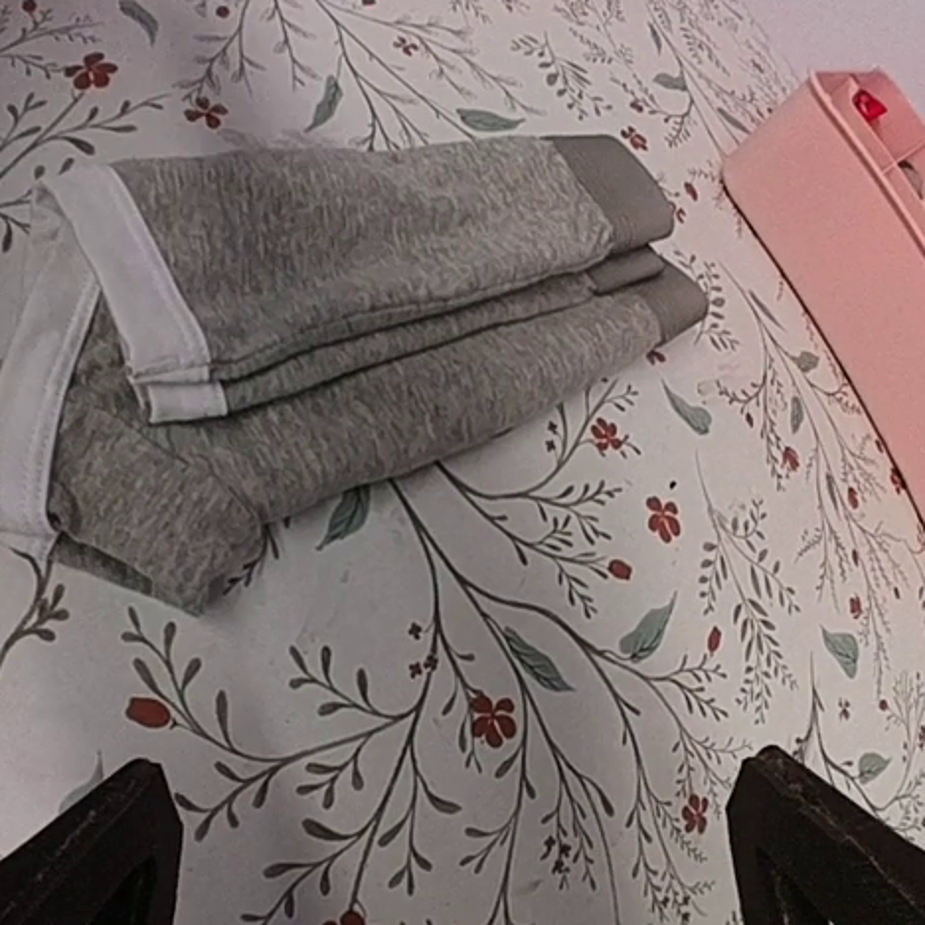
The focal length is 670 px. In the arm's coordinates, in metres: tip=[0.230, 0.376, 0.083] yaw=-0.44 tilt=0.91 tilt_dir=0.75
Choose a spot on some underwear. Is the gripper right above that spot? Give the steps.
Underwear: at (346, 323)
Going straight down, the gripper lands at: (329, 766)
Offset right in the image ≈ -0.006 m (measured in the arm's xy plane; from this camera angle, the point appears right of the landing spot)
Offset up in the image ≈ 0.110 m
Image right, in the arm's axes = (cos(yaw), sin(yaw)) = (cos(-0.44), sin(-0.44)) = (0.905, -0.426)
Image up, in the arm's axes = (-sin(yaw), cos(yaw)) = (0.426, 0.905)
Move = offset right * image right + offset up * image up = -0.006 * (0.905, -0.426) + 0.110 * (0.426, 0.905) = (0.041, 0.102) m
Target = tip + move = (0.230, 0.376) + (0.041, 0.102) = (0.271, 0.478) m
Distance to move = sqrt(0.041^2 + 0.102^2) = 0.110 m
Lined up (within 0.02 m)? 0.110 >= 0.02, so no
